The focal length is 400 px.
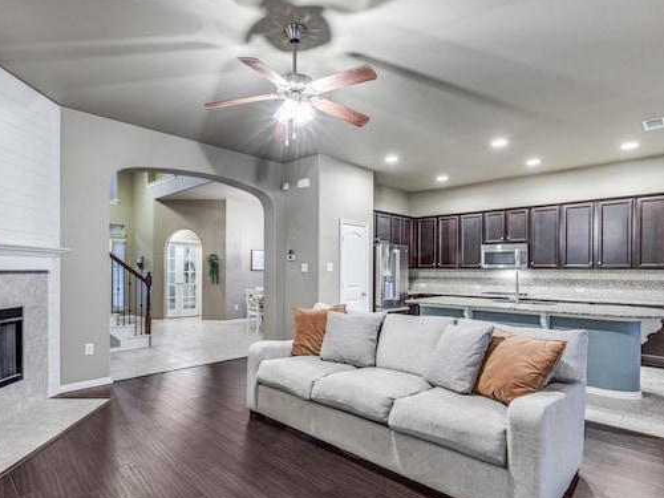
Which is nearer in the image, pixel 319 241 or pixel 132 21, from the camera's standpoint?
pixel 132 21

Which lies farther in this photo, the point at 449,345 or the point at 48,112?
the point at 48,112

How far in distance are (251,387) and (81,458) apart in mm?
1341

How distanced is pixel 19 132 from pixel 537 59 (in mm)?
4465

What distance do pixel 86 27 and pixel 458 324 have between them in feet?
11.0

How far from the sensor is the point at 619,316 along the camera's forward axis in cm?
401

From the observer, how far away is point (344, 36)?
2.94m

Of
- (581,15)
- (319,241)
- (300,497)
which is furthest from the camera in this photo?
(319,241)

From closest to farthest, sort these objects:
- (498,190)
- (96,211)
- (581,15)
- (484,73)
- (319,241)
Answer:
(581,15) < (484,73) < (96,211) < (319,241) < (498,190)

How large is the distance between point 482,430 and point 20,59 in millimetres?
4253

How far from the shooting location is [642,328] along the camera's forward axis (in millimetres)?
4221

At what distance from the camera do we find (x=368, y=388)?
2661mm

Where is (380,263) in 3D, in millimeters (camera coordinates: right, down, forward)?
(821, 260, 7098)

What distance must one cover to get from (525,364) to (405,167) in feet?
15.3

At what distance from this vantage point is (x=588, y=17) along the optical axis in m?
2.79

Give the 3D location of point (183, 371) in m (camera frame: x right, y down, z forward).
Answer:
(-1.88, 1.55, 4.93)

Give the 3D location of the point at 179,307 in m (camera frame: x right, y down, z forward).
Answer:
(-3.97, 1.52, 10.17)

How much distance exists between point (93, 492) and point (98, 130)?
11.9 feet

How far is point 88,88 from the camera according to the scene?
3.62m

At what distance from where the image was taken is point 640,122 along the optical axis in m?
4.76

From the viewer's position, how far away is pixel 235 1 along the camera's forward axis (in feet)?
8.27

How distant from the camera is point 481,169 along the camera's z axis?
6.84 m

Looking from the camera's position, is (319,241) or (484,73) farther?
(319,241)
